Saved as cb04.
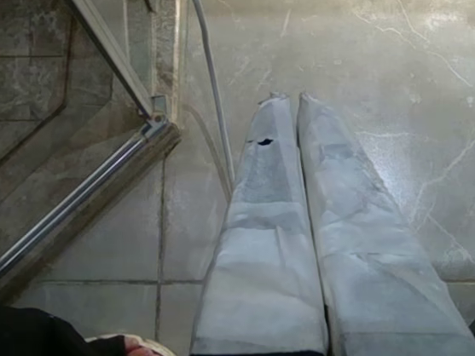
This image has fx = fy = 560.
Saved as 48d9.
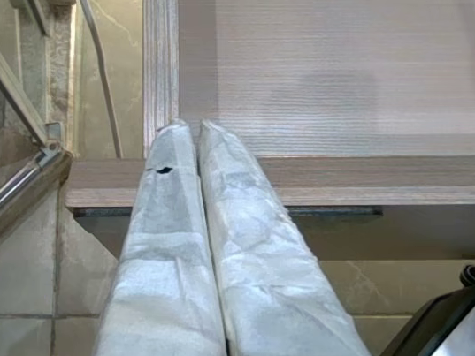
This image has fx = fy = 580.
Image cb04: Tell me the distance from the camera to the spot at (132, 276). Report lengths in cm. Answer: I'd estimate 55.6 centimetres.
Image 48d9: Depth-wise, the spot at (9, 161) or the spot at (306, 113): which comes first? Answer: It's the spot at (306, 113).
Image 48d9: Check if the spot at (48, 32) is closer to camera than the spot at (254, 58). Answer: No.
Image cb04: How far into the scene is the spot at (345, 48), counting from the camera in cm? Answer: Approximately 60.2 centimetres.
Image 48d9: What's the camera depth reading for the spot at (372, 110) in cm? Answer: It's roughly 36.8 centimetres from the lens.
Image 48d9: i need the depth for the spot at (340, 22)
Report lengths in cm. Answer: It's about 37.9 centimetres away.
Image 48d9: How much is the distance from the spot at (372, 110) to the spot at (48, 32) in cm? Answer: approx 34.5 centimetres
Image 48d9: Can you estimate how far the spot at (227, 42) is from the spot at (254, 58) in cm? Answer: About 2.0 centimetres, straight-line.
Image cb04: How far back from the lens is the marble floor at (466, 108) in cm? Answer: Approximately 59.1 centimetres.
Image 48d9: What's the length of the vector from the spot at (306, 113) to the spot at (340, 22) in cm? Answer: Somewhere around 6.6 centimetres.
